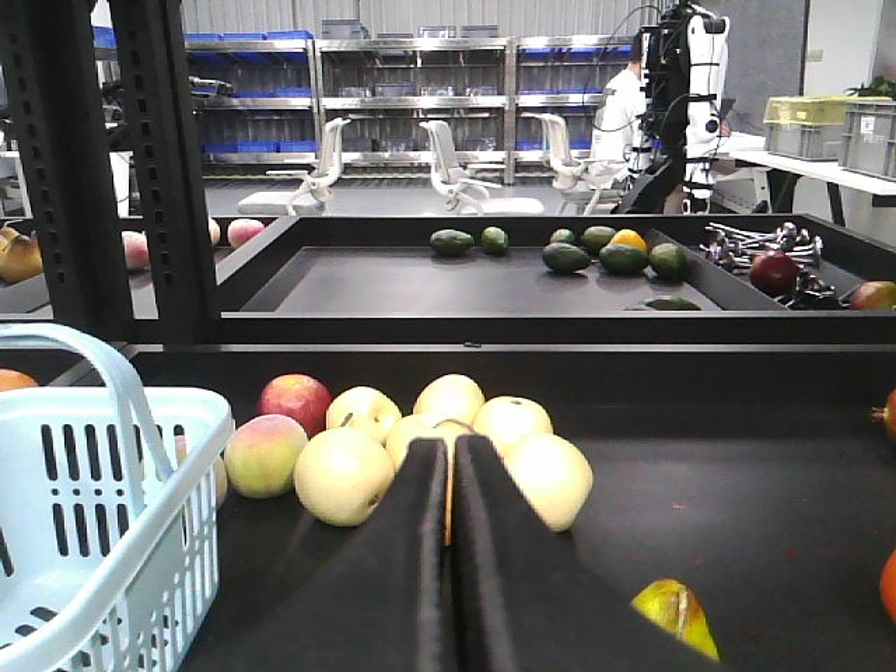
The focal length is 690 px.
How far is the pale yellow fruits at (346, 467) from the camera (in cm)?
56.7
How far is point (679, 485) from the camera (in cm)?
66.0
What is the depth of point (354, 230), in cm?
161.4
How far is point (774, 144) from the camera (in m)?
2.880
